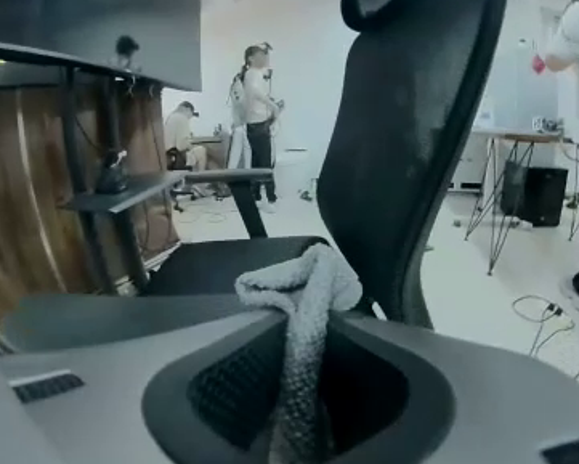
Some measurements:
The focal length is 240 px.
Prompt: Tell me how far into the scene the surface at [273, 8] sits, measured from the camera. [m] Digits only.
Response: 2.265

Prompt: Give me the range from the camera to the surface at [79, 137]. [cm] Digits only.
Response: 65.0

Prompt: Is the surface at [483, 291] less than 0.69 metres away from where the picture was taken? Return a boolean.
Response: false

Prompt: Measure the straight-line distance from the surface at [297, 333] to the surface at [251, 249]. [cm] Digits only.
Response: 56.1

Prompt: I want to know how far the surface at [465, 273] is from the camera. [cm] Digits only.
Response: 113.2

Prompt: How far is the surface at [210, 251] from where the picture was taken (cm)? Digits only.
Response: 65.7

